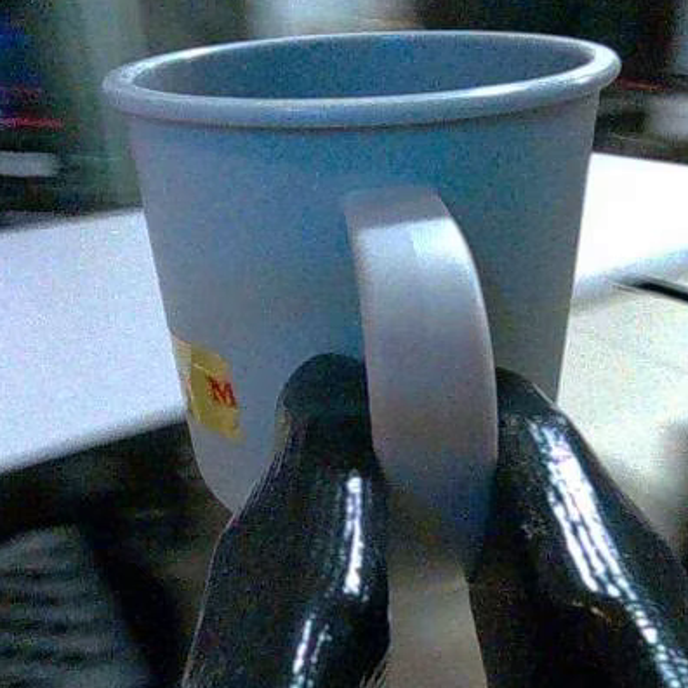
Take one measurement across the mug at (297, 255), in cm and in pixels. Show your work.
Physical size ~ 7.0 cm
Edges: (148, 230), (569, 303)
Size in the image = sqrt((569 - 148)**2 + (303 - 230)**2) = 427 px
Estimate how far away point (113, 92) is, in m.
0.099
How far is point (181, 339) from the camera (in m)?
0.119
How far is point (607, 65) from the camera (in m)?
0.102
